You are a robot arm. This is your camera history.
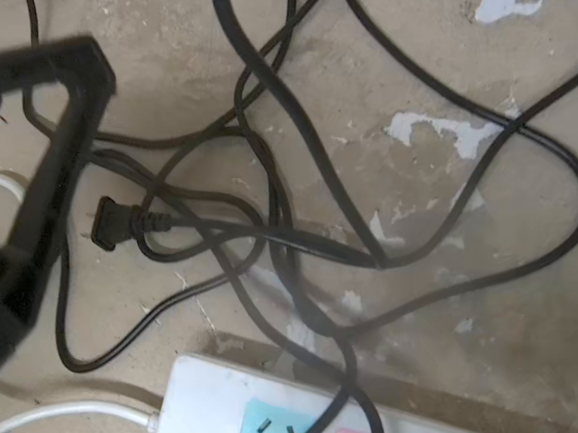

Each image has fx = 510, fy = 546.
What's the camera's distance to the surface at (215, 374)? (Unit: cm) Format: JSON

{"estimate_cm": 23.6}

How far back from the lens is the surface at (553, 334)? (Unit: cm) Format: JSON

{"estimate_cm": 24.1}

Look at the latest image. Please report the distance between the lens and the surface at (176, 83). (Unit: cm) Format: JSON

{"estimate_cm": 33.3}

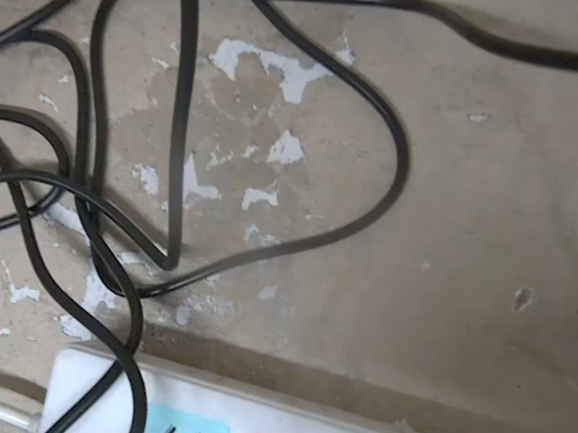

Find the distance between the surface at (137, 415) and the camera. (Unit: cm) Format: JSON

{"estimate_cm": 16.8}

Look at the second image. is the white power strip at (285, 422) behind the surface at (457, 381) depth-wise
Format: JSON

{"estimate": false}

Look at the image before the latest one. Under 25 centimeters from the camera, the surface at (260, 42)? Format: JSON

{"estimate": false}

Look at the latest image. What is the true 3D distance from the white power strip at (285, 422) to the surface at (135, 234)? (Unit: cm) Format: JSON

{"estimate_cm": 9.7}

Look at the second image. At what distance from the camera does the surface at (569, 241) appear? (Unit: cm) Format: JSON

{"estimate_cm": 21.6}

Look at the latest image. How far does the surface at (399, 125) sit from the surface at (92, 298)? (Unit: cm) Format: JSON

{"estimate_cm": 15.2}

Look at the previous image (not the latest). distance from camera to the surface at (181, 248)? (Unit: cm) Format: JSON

{"estimate_cm": 29.7}

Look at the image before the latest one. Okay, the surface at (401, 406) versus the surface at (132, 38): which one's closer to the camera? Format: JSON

{"estimate": "surface at (401, 406)"}

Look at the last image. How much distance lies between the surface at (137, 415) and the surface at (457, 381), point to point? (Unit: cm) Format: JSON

{"estimate_cm": 12.6}

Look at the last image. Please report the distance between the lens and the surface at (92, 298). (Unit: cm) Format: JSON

{"estimate_cm": 22.5}

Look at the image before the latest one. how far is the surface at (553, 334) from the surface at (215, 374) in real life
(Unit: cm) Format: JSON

{"estimate_cm": 15.4}

